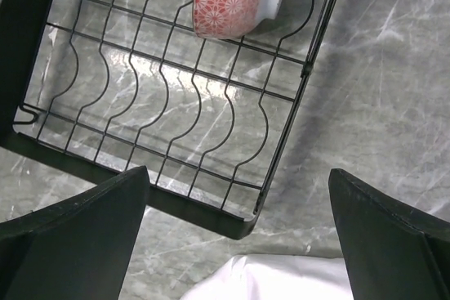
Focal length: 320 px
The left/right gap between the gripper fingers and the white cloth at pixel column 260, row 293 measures 0.02 m to the right.
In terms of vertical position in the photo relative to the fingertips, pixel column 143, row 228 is further down.
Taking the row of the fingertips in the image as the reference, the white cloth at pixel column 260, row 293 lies below it.
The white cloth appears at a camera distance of 0.31 m.
